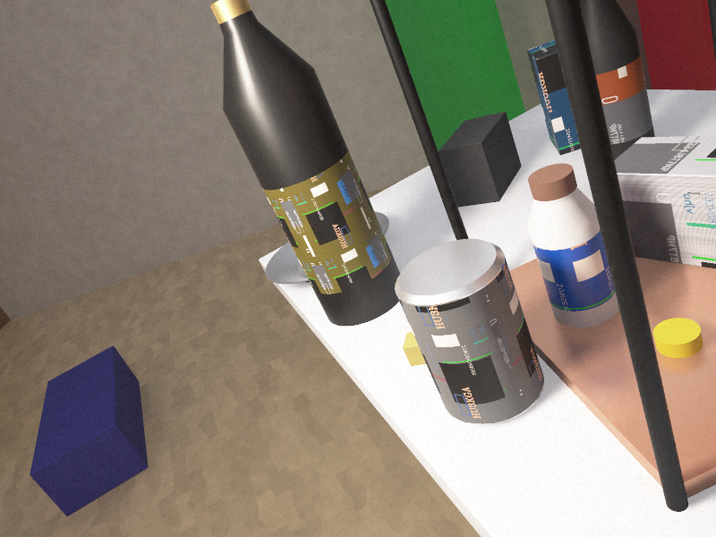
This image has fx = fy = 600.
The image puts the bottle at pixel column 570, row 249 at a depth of 404 millimeters.
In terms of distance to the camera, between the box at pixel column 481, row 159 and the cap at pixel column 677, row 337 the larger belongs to the box.
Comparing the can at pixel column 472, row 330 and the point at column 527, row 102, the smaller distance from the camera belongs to the can at pixel column 472, row 330.
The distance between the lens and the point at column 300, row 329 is 2385 millimeters.
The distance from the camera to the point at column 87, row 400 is 2113 millimeters.
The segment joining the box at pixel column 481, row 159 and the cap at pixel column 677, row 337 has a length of 355 millimeters.
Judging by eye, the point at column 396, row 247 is 704 millimeters from the camera.
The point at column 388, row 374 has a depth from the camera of 498 millimeters.
